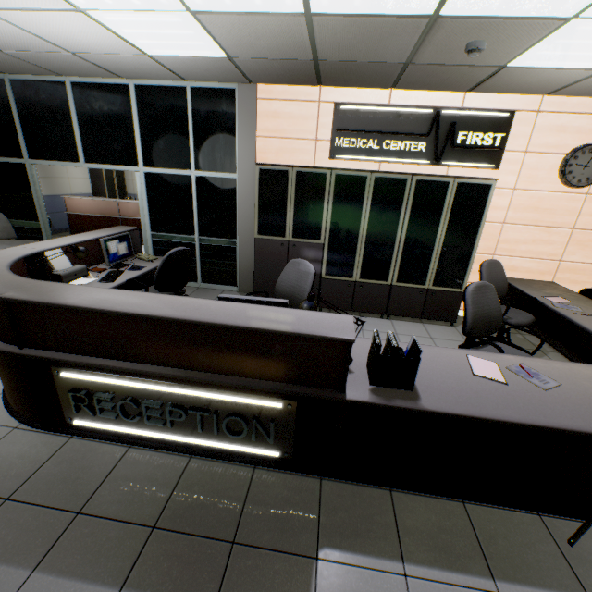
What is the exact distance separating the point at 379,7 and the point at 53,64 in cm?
449

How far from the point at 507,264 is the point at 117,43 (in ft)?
19.8

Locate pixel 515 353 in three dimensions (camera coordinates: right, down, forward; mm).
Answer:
(2140, 563, 2883)

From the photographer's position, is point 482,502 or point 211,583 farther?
point 482,502

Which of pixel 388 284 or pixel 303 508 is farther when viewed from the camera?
pixel 388 284

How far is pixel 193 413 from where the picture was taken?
214cm

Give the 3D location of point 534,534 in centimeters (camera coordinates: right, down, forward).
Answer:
(154, 154, 192)

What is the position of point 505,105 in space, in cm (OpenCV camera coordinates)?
(288, -262, 407)

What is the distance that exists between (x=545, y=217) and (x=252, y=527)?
5.51 meters

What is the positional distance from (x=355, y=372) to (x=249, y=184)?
3.80 m

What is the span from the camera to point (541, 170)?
4.29 metres

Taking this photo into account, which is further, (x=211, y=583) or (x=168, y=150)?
(x=168, y=150)

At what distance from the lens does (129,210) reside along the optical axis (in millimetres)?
8094

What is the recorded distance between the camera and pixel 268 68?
3.69 m

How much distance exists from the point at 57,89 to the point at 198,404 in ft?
19.0

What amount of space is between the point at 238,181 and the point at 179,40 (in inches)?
77.7

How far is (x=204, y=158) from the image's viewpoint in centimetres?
484

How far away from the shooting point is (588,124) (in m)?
4.03

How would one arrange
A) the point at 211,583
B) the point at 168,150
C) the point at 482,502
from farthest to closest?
the point at 168,150, the point at 482,502, the point at 211,583

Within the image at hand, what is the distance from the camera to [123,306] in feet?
6.24

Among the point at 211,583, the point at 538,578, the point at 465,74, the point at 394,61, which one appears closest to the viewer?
the point at 211,583

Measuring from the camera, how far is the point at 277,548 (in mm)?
1749

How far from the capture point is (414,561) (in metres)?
1.74
